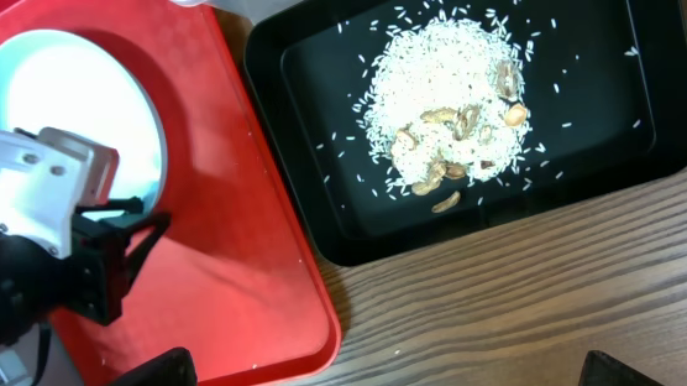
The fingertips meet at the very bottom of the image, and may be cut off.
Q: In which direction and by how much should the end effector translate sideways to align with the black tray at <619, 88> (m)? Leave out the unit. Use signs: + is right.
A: 0.162
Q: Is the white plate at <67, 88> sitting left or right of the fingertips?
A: left
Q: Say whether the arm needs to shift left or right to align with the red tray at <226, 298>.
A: left
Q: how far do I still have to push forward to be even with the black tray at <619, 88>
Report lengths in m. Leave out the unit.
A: 0.223
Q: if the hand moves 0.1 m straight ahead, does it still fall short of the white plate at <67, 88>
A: Yes.
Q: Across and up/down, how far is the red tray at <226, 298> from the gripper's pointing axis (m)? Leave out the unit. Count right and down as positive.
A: (-0.153, 0.152)
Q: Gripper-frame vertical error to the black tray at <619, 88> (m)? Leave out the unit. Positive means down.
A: -0.040
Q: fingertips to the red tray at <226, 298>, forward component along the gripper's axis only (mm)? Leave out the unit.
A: 241
